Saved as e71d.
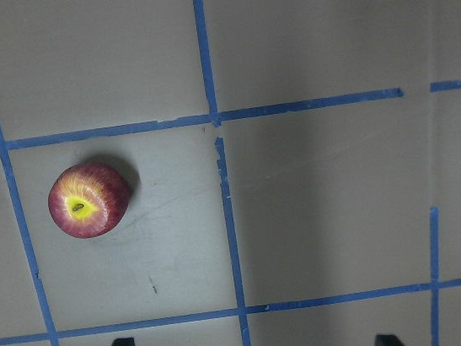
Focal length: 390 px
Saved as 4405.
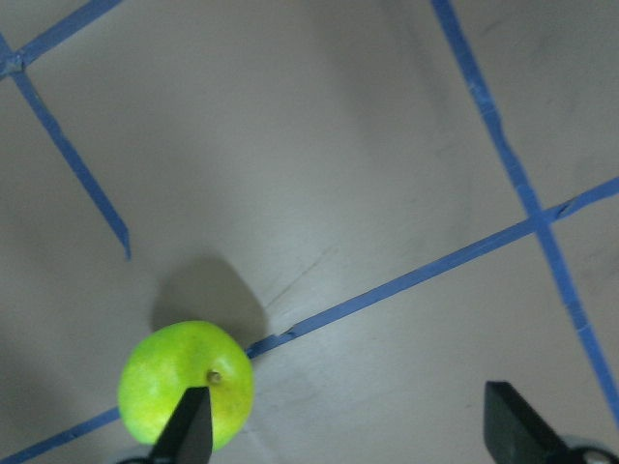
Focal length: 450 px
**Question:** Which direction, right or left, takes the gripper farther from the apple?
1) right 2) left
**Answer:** 1)

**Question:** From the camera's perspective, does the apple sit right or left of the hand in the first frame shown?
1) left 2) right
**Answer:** 1)

